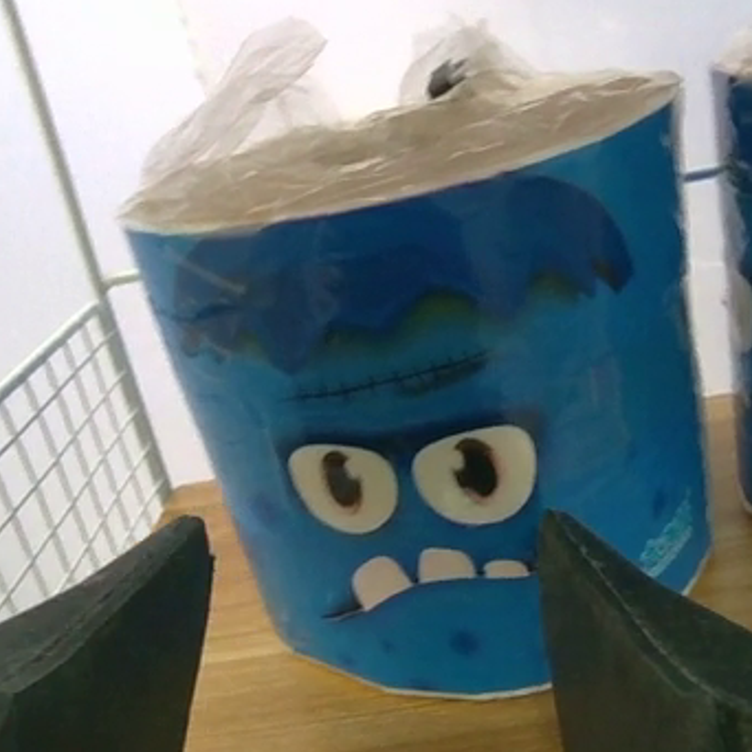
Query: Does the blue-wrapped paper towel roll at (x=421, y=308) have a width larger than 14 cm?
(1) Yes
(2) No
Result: 2
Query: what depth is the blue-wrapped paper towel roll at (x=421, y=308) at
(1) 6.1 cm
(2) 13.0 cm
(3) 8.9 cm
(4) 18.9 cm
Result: 2
